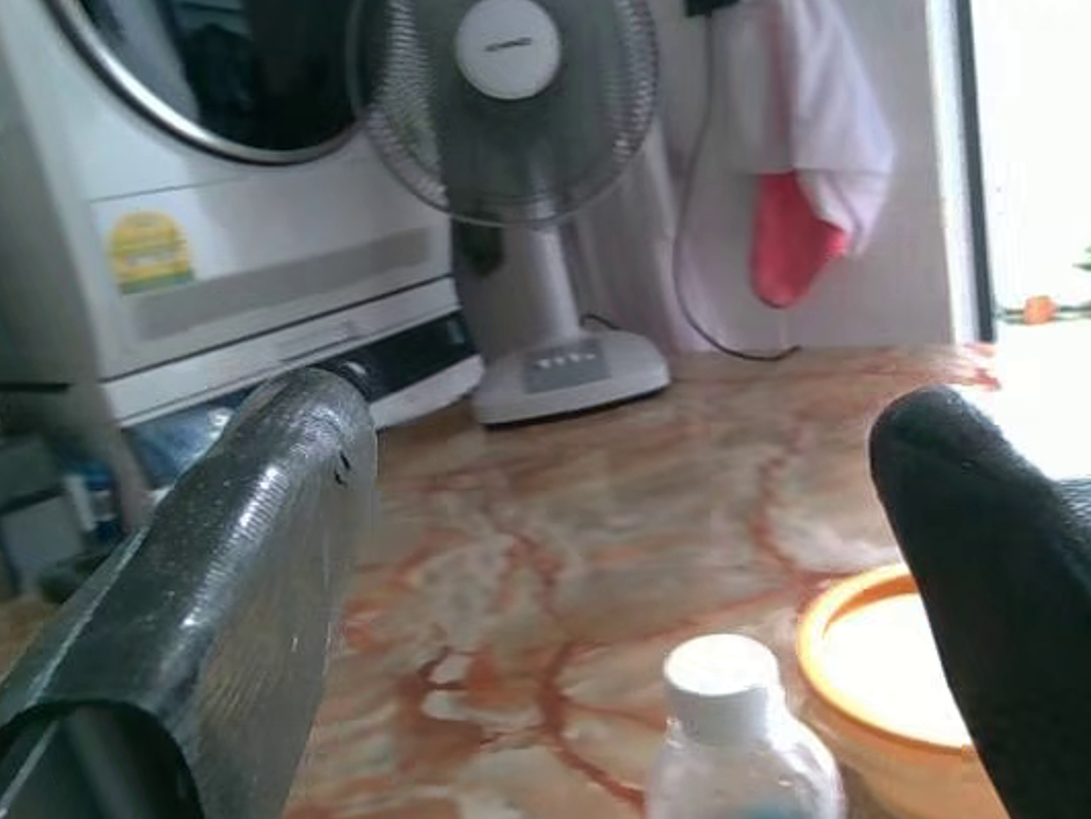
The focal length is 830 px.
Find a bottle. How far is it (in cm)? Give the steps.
Pixel: (743, 801)
Endpoints: (659, 759), (831, 759)
Span in the image = 831 - 659 = 172 px
Physical span ≈ 4.9 cm
Distance = focal length · physical span / span in the image = 830 · 4.9 / 172 = 23.6 cm
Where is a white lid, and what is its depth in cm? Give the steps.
Pixel: (720, 678)
Endpoints: (667, 689), (780, 689)
Span in the image = 780 - 667 = 113 px
Physical span ≈ 3.0 cm
Distance = focal length · physical span / span in the image = 830 · 3.0 / 113 = 22.0 cm
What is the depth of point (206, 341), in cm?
100.5
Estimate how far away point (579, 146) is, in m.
0.946
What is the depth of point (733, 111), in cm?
104.6
